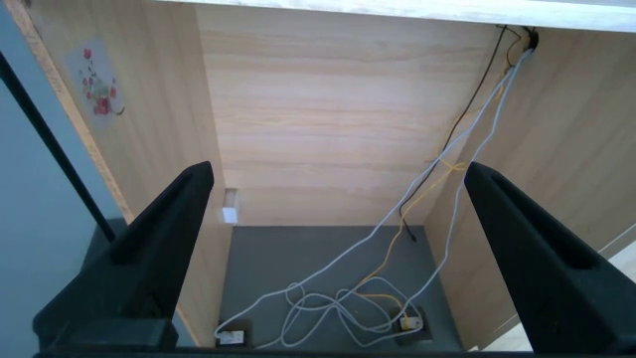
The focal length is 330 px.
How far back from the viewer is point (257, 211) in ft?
3.649

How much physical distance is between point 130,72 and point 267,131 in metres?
0.492

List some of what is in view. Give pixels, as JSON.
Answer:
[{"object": "cables", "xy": [378, 288]}]

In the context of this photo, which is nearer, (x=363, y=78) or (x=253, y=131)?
(x=363, y=78)

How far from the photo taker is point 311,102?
83.6cm

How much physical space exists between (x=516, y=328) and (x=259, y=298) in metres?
0.682

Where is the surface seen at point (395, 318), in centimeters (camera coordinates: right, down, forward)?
(24.0, 38.4, 102.3)

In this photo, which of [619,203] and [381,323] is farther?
[381,323]

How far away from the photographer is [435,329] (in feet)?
3.345

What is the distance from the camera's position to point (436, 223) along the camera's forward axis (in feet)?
3.724

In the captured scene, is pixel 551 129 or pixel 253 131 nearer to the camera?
pixel 551 129

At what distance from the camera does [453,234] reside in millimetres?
1039

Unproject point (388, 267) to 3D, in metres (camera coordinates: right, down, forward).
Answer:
(0.240, 0.250, 1.118)

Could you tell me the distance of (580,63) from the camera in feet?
2.047

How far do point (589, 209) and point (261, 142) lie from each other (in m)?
0.728

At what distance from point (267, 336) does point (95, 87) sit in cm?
82.3

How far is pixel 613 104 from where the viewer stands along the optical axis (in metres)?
0.567

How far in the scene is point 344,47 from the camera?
0.744 m
